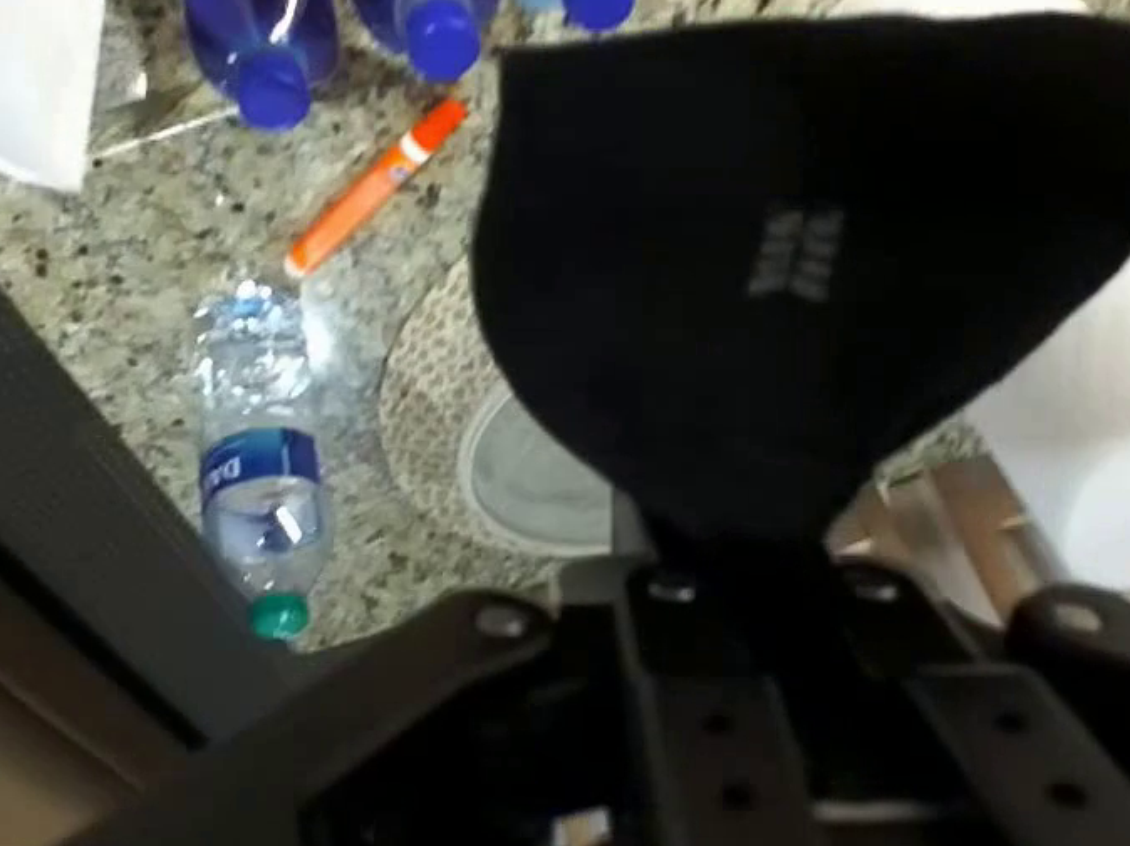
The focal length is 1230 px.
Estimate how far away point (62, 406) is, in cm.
181.8
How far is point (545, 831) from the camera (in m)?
0.126
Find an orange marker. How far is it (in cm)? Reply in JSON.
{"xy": [374, 188], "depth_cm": 59.6}
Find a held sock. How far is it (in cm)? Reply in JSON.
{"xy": [818, 257], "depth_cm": 11.4}
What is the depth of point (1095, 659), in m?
0.116
